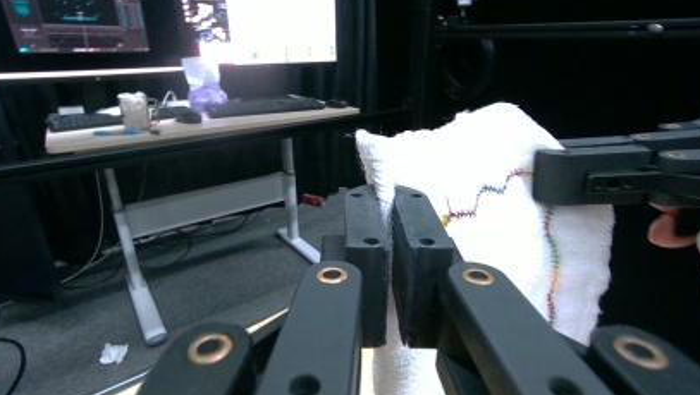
Question: depth of point x=534, y=43
Options: 238 cm | 962 cm | 478 cm | 118 cm
Answer: 118 cm

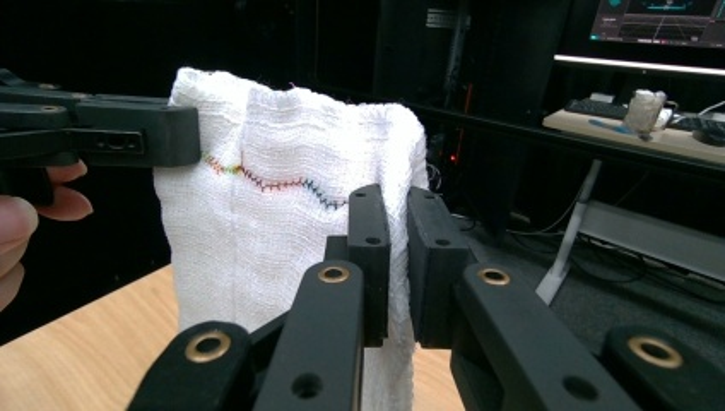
Question: depth of point x=431, y=168
Options: 97 cm | 48 cm | 195 cm | 24 cm
Answer: 195 cm

